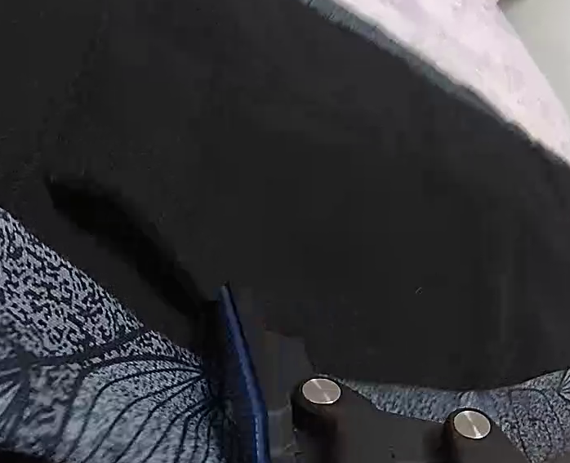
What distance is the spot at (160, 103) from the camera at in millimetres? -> Around 170 millimeters
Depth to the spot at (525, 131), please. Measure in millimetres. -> Around 549 millimeters
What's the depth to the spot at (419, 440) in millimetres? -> Around 80 millimeters
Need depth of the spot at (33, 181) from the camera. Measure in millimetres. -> Around 125 millimeters
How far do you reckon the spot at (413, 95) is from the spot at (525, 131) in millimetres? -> Around 285 millimeters
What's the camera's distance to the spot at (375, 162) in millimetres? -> Around 260 millimeters
